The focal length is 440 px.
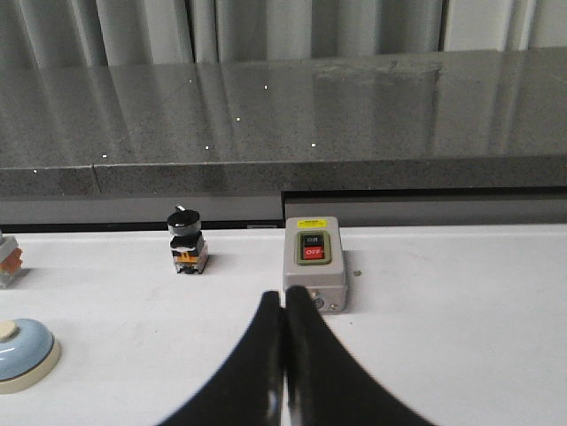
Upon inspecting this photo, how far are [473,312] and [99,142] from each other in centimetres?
49.2

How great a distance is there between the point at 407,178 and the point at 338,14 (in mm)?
687

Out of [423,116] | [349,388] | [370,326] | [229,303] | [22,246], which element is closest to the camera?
[349,388]

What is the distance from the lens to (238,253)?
1.675 feet

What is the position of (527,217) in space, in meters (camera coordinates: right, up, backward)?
(0.295, -0.018, -0.527)

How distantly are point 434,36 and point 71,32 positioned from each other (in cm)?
86.5

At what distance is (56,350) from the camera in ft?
1.269

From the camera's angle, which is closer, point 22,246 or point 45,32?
point 22,246

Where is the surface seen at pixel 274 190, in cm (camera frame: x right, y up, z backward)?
(-0.8, 1.5, -51.9)

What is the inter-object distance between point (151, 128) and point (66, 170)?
14.7 cm

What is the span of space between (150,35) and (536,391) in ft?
3.345

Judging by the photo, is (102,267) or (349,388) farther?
(102,267)

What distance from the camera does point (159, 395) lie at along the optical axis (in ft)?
1.146

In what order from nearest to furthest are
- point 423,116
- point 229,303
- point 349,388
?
point 349,388 → point 229,303 → point 423,116

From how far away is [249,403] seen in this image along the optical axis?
0.215 feet

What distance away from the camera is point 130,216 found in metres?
0.564

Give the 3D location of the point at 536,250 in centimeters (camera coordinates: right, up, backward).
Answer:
(28.1, -5.3, -48.3)

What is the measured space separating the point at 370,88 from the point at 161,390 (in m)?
0.592

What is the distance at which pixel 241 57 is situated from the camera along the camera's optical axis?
1.072 metres

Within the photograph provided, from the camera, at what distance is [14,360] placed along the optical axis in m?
0.353

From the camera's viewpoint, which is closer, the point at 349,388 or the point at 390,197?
the point at 349,388

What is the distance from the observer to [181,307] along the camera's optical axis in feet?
1.431

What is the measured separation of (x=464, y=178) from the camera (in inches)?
19.38
